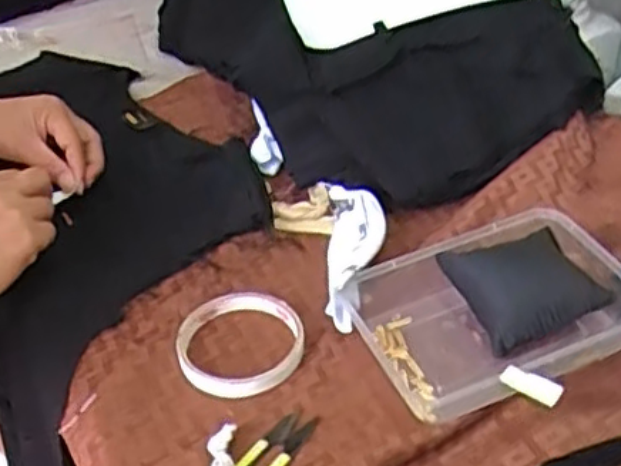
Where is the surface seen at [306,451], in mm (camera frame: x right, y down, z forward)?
(-2, 129, 505)

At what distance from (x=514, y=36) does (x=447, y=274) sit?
241 millimetres

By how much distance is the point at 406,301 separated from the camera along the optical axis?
59.9cm

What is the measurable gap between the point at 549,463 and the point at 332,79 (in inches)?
13.93

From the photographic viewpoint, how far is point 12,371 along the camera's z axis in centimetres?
78.4

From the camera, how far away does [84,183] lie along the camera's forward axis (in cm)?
69.3

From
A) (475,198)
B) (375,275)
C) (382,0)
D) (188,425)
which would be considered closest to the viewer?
(188,425)

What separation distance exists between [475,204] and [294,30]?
0.207 m

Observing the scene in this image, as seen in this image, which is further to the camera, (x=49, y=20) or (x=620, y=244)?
(x=49, y=20)

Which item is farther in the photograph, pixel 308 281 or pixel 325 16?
pixel 325 16

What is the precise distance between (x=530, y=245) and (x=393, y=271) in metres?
0.094

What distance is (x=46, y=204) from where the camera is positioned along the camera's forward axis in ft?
2.042

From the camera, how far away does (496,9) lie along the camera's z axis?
2.395 ft

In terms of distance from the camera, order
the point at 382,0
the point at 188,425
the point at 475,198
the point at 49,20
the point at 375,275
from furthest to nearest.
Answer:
the point at 49,20
the point at 382,0
the point at 475,198
the point at 375,275
the point at 188,425

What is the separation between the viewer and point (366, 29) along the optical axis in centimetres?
71.0

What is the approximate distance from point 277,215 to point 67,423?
236mm

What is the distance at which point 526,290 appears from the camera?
21.91 inches

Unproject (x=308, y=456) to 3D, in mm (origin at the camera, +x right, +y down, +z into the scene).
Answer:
(-1, 132, 504)

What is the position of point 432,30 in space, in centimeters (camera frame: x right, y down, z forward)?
(10.2, -17.0, 71.1)

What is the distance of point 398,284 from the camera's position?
1.968ft

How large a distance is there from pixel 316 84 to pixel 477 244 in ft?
0.670

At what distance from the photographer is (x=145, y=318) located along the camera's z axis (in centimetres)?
59.0

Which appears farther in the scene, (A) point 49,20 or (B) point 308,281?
(A) point 49,20
